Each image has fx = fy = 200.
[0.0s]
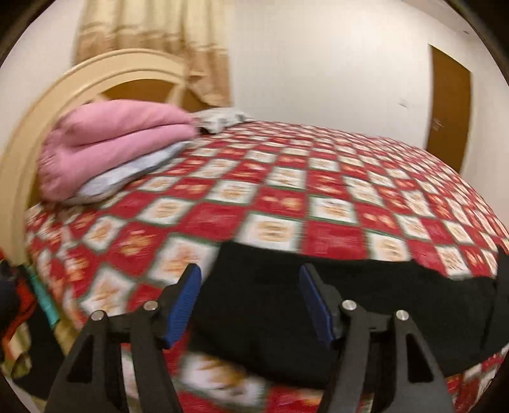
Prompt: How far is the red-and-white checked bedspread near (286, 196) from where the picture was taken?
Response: 371 mm

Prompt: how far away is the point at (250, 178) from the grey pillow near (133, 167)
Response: 309 mm

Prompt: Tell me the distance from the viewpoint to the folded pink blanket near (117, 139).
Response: 384 mm

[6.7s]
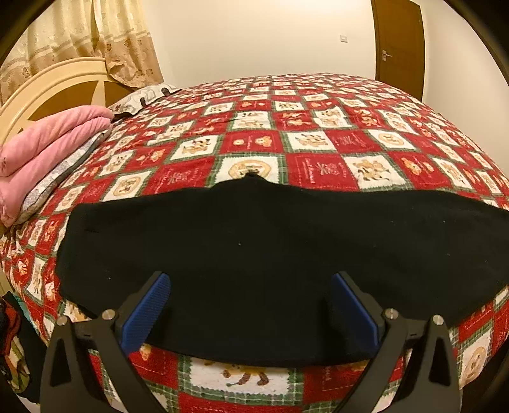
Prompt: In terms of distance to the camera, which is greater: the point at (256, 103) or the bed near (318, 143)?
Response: The point at (256, 103)

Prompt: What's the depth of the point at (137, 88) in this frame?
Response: 1084 mm

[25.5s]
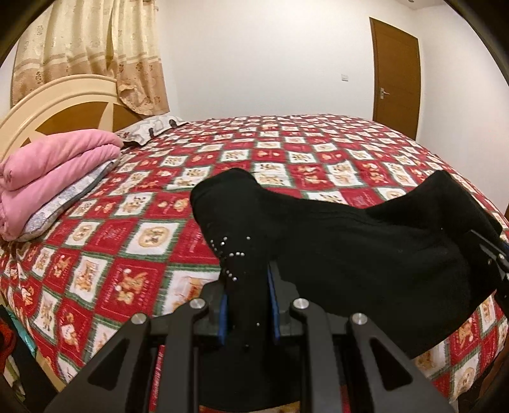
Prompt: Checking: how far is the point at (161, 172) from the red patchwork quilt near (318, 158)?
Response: 455 mm

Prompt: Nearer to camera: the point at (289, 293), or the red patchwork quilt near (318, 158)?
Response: The point at (289, 293)

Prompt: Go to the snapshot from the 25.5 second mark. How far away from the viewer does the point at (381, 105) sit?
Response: 1807 mm

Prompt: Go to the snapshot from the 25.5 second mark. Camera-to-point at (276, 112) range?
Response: 2030 mm

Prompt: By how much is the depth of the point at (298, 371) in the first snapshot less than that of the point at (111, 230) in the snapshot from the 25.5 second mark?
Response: 166 mm

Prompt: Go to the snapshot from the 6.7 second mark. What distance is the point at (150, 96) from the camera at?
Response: 883 mm

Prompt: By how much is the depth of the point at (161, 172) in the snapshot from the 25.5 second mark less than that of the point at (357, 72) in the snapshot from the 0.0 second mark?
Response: 989 mm

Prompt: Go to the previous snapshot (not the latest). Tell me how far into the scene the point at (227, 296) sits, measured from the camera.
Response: 129 mm

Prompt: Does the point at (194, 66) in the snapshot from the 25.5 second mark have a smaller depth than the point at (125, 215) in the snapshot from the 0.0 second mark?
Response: No

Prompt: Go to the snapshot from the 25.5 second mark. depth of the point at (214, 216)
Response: 115 mm

